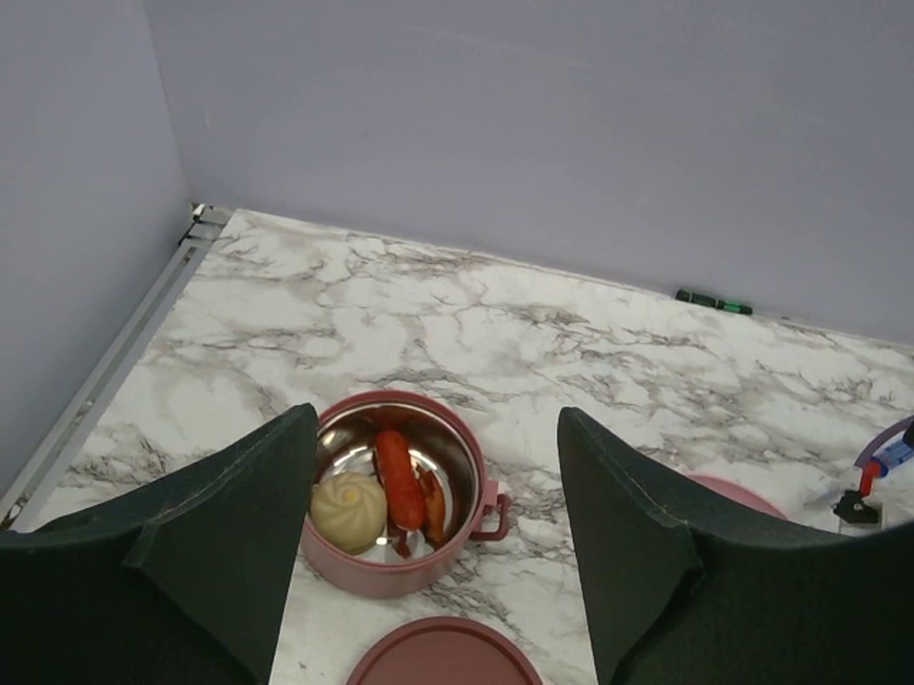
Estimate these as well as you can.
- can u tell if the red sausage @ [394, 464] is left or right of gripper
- Pretty sure it's left.
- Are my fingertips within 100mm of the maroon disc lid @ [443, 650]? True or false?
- False
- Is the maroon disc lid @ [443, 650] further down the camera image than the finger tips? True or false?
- True.
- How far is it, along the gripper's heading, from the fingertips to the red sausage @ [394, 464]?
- The red sausage @ [394, 464] is 137mm ahead.
